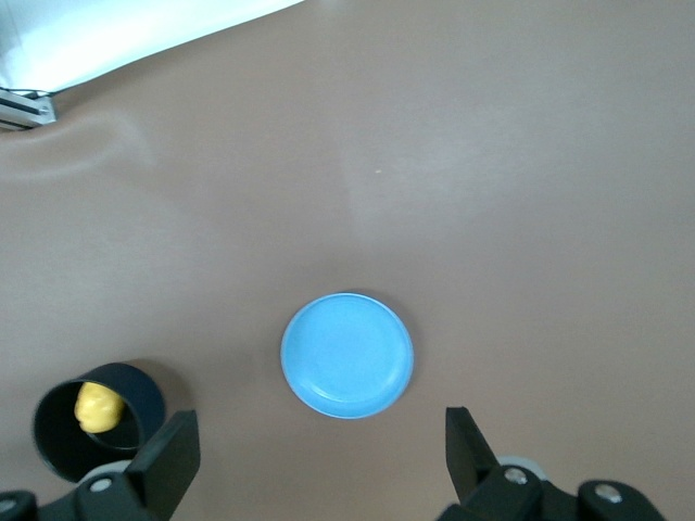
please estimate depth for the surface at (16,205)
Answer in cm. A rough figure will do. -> 68 centimeters
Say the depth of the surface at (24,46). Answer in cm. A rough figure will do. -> 63 centimeters
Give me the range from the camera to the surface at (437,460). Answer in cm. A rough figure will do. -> 68 centimeters
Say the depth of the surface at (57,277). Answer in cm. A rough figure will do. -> 69 centimeters
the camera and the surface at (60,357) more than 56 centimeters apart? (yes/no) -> yes
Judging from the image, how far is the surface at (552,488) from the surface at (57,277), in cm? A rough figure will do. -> 79 centimeters
